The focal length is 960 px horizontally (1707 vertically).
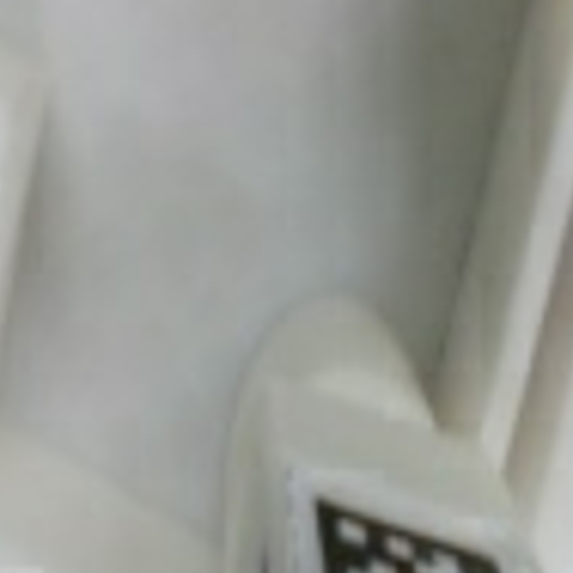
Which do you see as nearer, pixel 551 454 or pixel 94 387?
pixel 551 454

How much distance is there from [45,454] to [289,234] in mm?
41

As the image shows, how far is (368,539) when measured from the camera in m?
0.093

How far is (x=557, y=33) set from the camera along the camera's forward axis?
126 millimetres

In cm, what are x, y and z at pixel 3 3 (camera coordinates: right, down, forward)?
(-4.0, -2.2, 14.0)

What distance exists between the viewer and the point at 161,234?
0.477 ft

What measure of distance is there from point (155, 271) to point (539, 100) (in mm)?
58

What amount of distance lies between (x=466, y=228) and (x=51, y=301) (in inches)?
2.47

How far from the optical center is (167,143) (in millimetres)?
144

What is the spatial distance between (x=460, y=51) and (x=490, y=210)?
0.015 meters

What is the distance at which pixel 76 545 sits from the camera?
130 mm

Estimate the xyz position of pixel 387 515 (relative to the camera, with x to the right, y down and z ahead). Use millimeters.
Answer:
(10, 13, 98)

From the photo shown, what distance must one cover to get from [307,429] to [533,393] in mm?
36

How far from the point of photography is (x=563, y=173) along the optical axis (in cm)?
12.0

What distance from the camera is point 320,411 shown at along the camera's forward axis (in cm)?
11.3

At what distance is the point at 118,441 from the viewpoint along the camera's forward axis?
5.84 inches

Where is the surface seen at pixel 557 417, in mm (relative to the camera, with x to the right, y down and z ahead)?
(36, 10, 124)

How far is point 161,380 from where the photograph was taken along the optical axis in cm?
14.8

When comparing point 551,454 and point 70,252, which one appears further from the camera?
point 70,252
